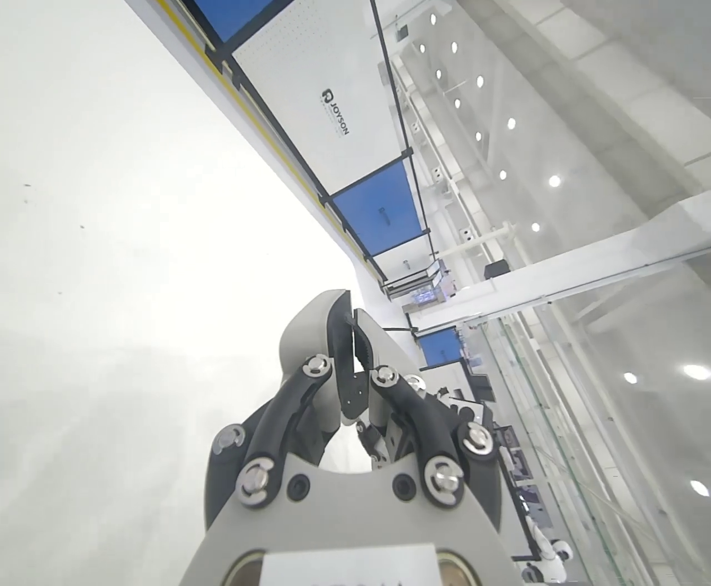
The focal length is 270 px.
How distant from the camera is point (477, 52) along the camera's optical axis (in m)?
3.621

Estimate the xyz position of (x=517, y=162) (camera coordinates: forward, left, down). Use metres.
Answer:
(3.681, -2.484, -2.173)

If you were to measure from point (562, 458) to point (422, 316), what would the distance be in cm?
298.0

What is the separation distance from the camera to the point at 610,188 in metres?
2.467

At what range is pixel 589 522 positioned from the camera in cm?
346.7

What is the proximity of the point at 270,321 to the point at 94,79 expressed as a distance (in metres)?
0.281

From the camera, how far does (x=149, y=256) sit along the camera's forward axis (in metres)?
0.210

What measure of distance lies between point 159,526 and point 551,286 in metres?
3.672

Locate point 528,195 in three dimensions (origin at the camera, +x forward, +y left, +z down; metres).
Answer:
(3.675, -2.639, -1.683)

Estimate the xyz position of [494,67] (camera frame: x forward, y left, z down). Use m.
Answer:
(3.441, -2.035, -3.407)

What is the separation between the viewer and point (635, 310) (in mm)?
2619

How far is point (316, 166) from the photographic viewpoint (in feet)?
7.284

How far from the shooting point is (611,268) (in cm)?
235.4

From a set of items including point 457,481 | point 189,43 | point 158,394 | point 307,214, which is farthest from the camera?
point 189,43

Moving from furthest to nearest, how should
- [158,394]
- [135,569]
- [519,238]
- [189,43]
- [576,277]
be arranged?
[519,238], [576,277], [189,43], [158,394], [135,569]

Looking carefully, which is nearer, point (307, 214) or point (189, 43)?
point (307, 214)

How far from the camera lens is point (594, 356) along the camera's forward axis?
346.6 centimetres

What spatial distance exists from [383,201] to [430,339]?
102.07 inches

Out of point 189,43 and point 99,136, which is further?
point 189,43

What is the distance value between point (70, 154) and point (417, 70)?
663.4 cm

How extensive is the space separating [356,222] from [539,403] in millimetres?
4057

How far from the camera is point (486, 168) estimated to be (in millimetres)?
4280

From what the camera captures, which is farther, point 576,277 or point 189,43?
point 576,277
